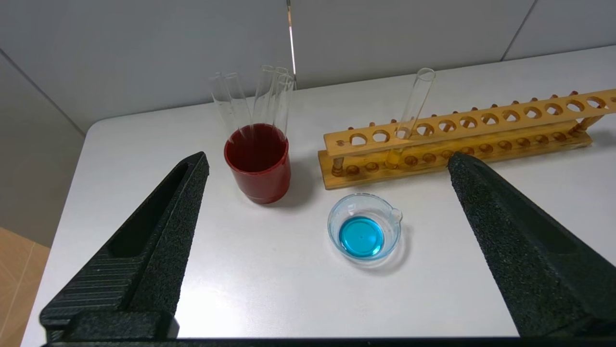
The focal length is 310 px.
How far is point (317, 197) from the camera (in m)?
0.455
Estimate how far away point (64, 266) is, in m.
0.418
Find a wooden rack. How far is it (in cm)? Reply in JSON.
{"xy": [518, 130], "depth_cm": 40.8}
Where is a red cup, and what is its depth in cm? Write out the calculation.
Pixel: (257, 154)
Endpoints: (245, 127), (280, 198)
Apparent size = √((280 − 245)² + (198 − 127)²) = 79 px
Actual size ≈ 11.1 cm
Distance from the camera = focal length × actual size ÷ apparent size = 310 × 11.1 ÷ 79 = 43.6 cm
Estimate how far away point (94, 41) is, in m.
0.452
